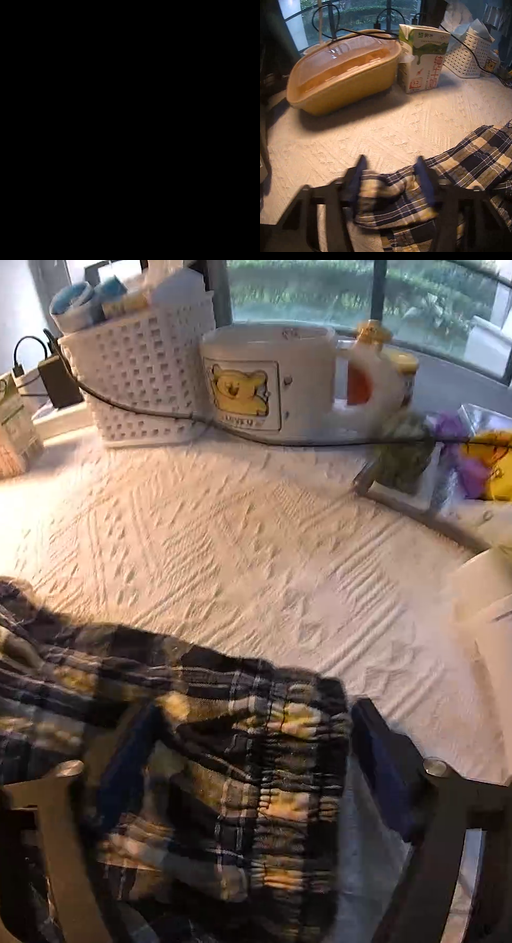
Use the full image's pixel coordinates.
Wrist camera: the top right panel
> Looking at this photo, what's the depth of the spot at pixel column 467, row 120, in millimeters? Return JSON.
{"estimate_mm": 155}
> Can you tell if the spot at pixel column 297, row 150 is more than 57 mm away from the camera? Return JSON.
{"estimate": true}
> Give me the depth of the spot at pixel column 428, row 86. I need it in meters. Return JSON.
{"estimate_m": 0.186}
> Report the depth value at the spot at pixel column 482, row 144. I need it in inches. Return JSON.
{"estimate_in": 4.3}
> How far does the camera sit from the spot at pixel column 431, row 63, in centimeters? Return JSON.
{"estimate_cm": 15.1}
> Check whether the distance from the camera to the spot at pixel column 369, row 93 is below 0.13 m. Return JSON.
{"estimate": false}
